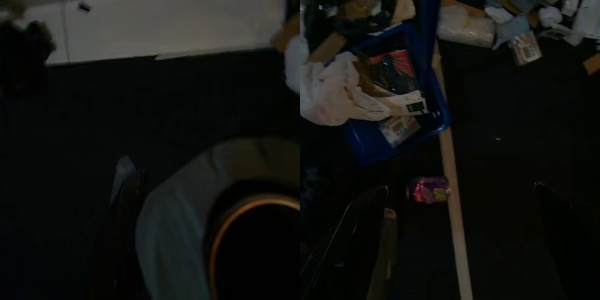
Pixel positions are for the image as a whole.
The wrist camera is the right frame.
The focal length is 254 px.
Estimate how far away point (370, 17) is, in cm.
51.0
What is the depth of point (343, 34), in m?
0.53
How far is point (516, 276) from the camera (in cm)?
60.5
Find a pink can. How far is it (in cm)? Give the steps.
Position in the image: (428, 188)
Endpoints: (406, 191), (448, 189)
Apparent span = √((448 − 406)² + (191 − 189)²) = 42 px
Physical span ≈ 9.2 cm
Distance from the camera = focal length × physical span ÷ apparent span = 254 × 9.2 ÷ 42 = 55.6 cm
